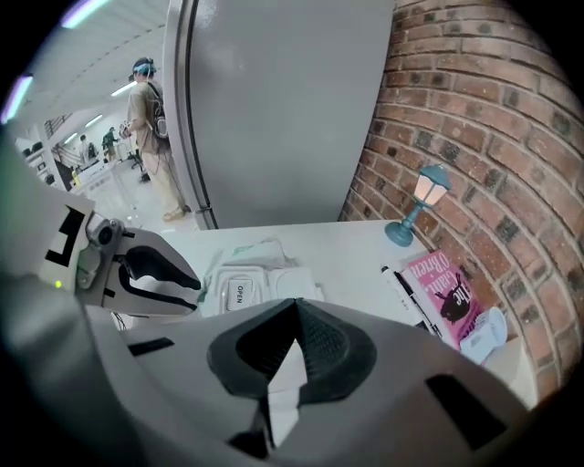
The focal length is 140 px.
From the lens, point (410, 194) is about 0.31 m away.
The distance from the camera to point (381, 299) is 0.18 m.
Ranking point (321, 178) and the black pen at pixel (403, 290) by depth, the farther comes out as point (321, 178).
